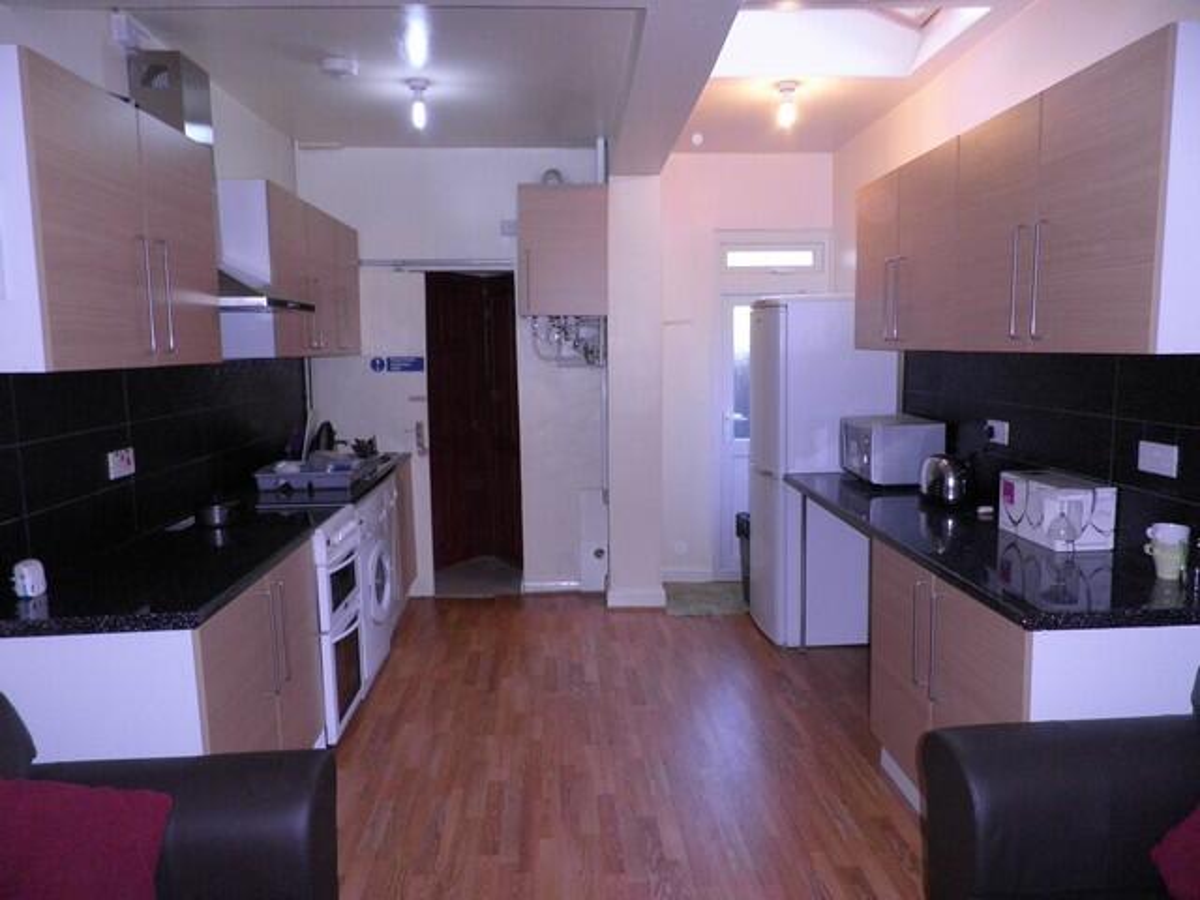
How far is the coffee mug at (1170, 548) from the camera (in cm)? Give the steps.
Edge pixels: (1167, 522), (1167, 581)
Real size: about 16.2 cm
Size in the image = 581 - 522 = 59 px
Focal length: about 830 px
Depth = focal length * real size / size in the image = 830 * 16.2 / 59 = 227.9 cm
